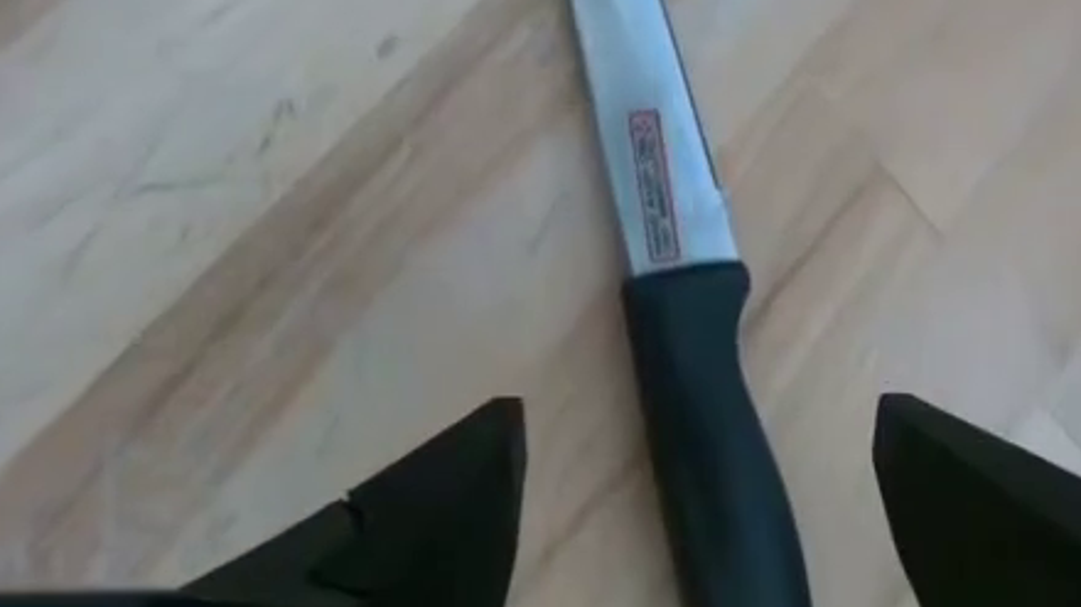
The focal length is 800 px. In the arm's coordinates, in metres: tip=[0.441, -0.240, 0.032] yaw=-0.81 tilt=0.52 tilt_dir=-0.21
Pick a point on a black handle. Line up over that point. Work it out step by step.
Black handle: at (721, 485)
Spot straight below the gripper: (608, 387)
Offset right in the image ≈ 0.015 m
Offset up in the image ≈ -0.016 m
Image right, in the arm's axes = (cos(yaw), sin(yaw)) = (cos(-0.81), sin(-0.81)) = (0.689, -0.724)
Image up, in the arm's axes = (-sin(yaw), cos(yaw)) = (0.724, 0.689)
Move = offset right × image right + offset up × image up = 0.015 × (0.689, -0.724) + (-0.016) × (0.724, 0.689) = (-0.001, -0.022) m
Target = tip + move = (0.441, -0.240) + (-0.001, -0.022) = (0.440, -0.262) m
Length of the move = √((-0.001)² + (-0.022)²) = 0.022 m
Already lined up (within 0.02 m)? 0.022 ≥ 0.02, so no
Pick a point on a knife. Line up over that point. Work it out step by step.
Knife: at (689, 286)
Spot straight below the gripper: (608, 387)
Offset right in the image ≈ 0.012 m
Offset up in the image ≈ 0.017 m
Image right, in the arm's axes = (cos(yaw), sin(yaw)) = (cos(-0.81), sin(-0.81)) = (0.689, -0.724)
Image up, in the arm's axes = (-sin(yaw), cos(yaw)) = (0.724, 0.689)
Move = offset right × image right + offset up × image up = 0.012 × (0.689, -0.724) + 0.017 × (0.724, 0.689) = (0.021, 0.003) m
Target = tip + move = (0.441, -0.240) + (0.021, 0.003) = (0.462, -0.237) m
Length of the move = √(0.021² + 0.003²) = 0.021 m
Already lined up (within 0.02 m)? 0.021 ≥ 0.02, so no
